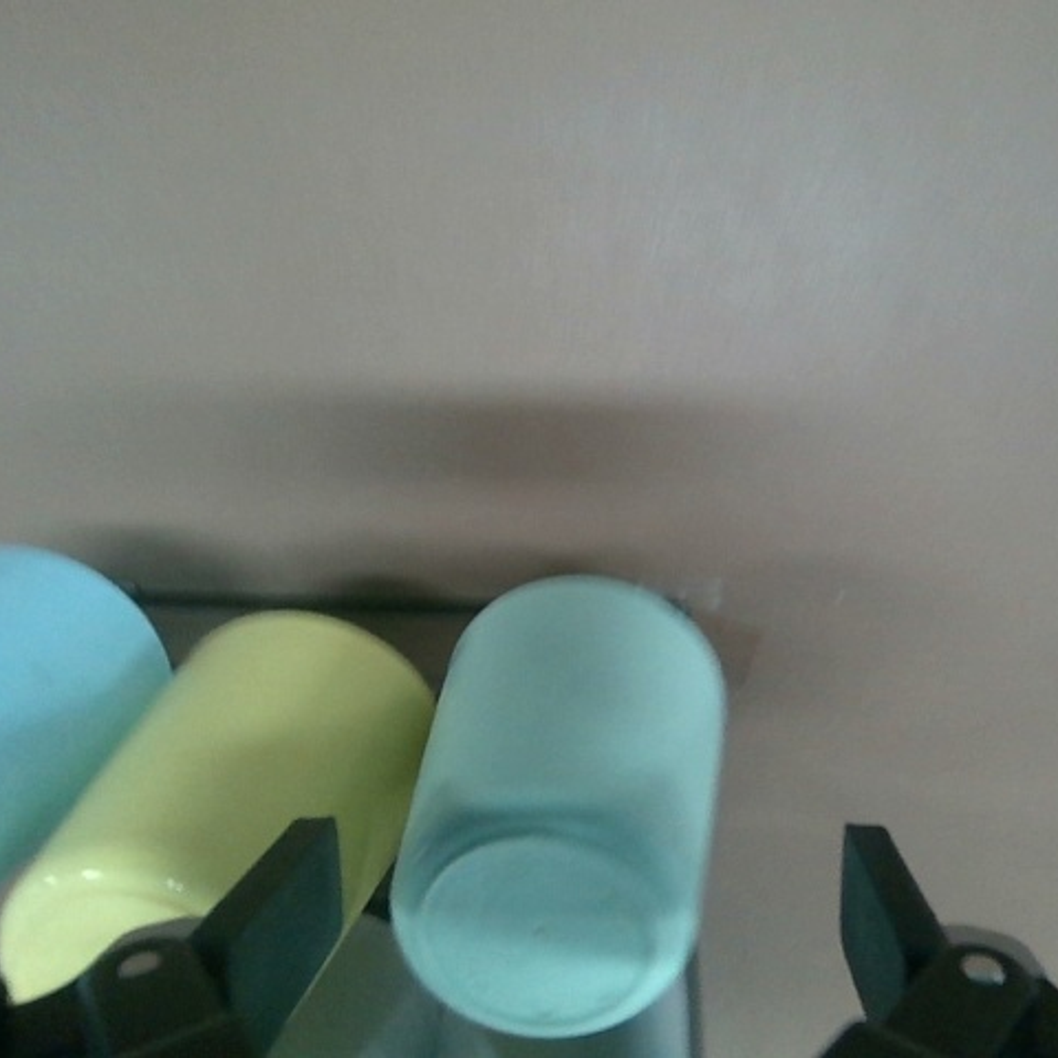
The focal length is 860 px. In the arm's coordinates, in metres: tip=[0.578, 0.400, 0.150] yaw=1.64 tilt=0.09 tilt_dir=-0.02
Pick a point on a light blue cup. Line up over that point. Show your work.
Light blue cup: pixel (56, 662)
Where the gripper would land: (599, 842)
Error right in the picture: about -0.134 m
Error up in the picture: about 0.020 m
Picture right, in the arm's axes = (cos(yaw), sin(yaw)) = (cos(1.64), sin(1.64)) = (-0.069, 0.998)
Picture up, in the arm's axes = (-sin(yaw), cos(yaw)) = (-0.998, -0.069)
Move = error right * picture right + error up * picture up = -0.134 * (-0.069, 0.998) + 0.020 * (-0.998, -0.069) = (-0.011, -0.135) m
New position = tip + move = (0.578, 0.400) + (-0.011, -0.135) = (0.567, 0.265) m
Distance to move = sqrt((-0.011)^2 + (-0.135)^2) = 0.135 m
Already lined up (within 0.02 m)? 0.135 >= 0.02, so no
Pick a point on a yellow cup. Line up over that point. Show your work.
Yellow cup: pixel (289, 717)
Where the gripper would land: (599, 842)
Error right in the picture: about -0.073 m
Error up in the picture: about 0.010 m
Picture right, in the arm's axes = (cos(yaw), sin(yaw)) = (cos(1.64), sin(1.64)) = (-0.069, 0.998)
Picture up, in the arm's axes = (-sin(yaw), cos(yaw)) = (-0.998, -0.069)
Move = error right * picture right + error up * picture up = -0.073 * (-0.069, 0.998) + 0.010 * (-0.998, -0.069) = (-0.005, -0.074) m
New position = tip + move = (0.578, 0.400) + (-0.005, -0.074) = (0.573, 0.326) m
Distance to move = sqrt((-0.005)^2 + (-0.074)^2) = 0.074 m
Already lined up (within 0.02 m)? 0.074 >= 0.02, so no
